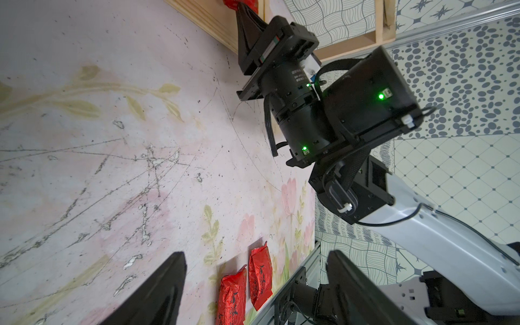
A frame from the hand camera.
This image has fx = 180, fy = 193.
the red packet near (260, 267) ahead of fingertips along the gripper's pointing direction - 6.2 inches.
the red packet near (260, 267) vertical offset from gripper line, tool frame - Down 9.5 inches.
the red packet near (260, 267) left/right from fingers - Right 0.3 inches.
